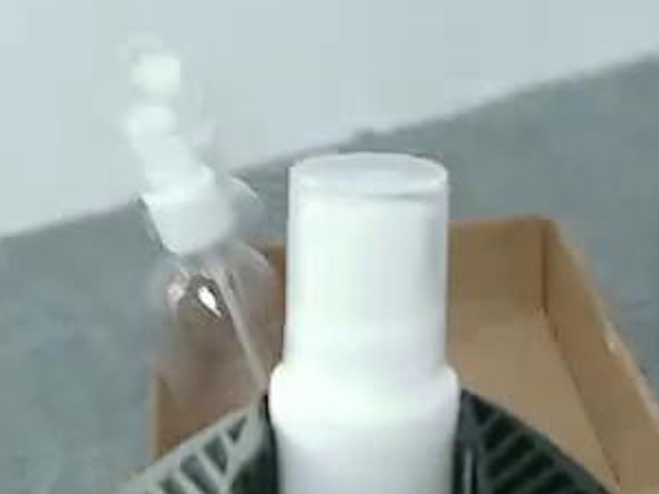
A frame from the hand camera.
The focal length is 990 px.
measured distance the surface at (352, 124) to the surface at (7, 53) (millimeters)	194
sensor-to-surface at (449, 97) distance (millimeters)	604
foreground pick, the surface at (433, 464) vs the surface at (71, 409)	surface at (433, 464)
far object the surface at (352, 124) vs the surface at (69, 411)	surface at (352, 124)
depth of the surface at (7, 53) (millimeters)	525
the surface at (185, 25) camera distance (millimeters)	535
